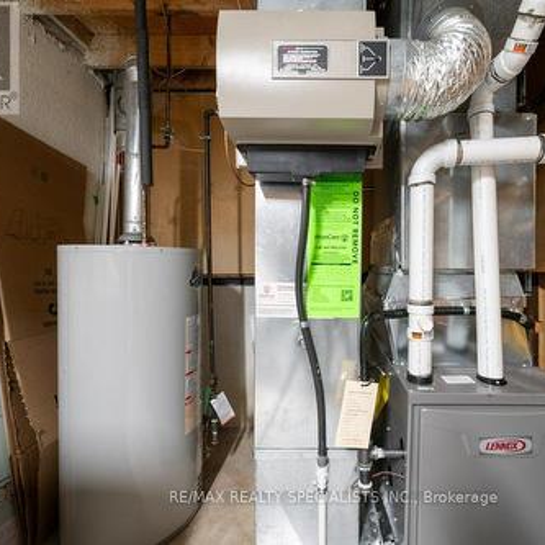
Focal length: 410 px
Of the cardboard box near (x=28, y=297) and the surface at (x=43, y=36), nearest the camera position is the cardboard box near (x=28, y=297).
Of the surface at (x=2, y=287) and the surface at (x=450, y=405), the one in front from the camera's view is the surface at (x=450, y=405).
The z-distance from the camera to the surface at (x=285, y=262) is 111 centimetres.
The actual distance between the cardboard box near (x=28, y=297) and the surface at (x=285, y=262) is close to 87 centimetres.
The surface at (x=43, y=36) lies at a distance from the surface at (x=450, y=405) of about 186 centimetres.
